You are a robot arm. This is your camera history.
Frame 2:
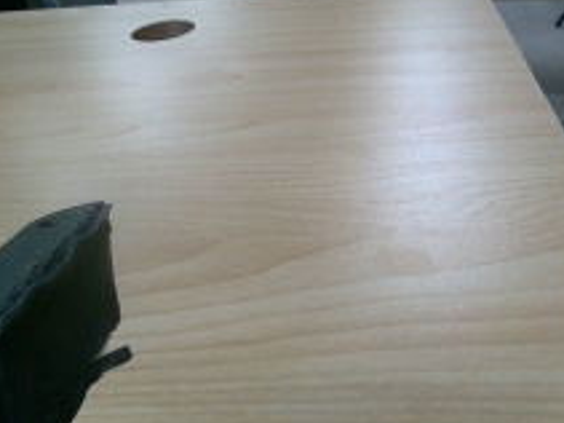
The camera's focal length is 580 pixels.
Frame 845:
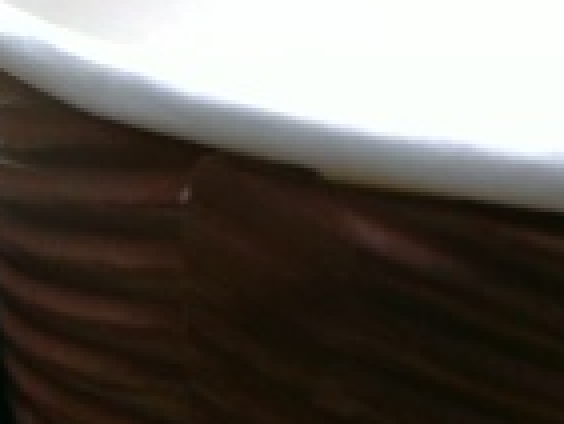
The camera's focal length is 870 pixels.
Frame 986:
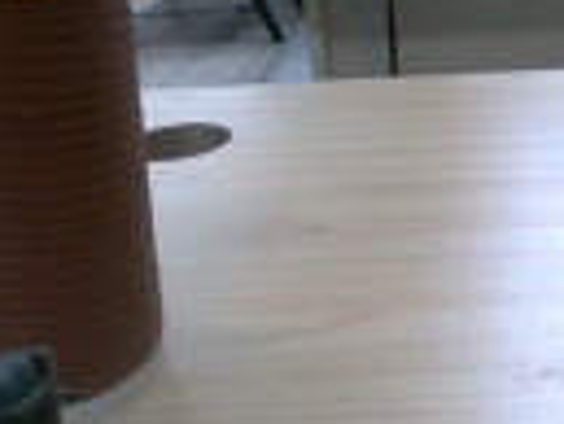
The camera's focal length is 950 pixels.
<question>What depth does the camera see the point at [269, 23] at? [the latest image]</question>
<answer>346.8 cm</answer>
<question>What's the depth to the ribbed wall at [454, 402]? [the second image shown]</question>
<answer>5.6 cm</answer>
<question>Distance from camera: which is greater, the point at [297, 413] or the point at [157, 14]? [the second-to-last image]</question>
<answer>the point at [157, 14]</answer>
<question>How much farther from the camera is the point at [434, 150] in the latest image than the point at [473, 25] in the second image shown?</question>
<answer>25.7 cm</answer>
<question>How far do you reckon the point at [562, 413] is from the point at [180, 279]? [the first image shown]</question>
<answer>12.7 cm</answer>
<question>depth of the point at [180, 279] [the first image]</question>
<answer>20.7 cm</answer>
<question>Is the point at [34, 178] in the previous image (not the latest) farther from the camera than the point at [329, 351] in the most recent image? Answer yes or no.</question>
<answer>no</answer>
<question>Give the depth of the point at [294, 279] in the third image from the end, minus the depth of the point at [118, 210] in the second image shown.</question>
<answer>14.1 cm</answer>
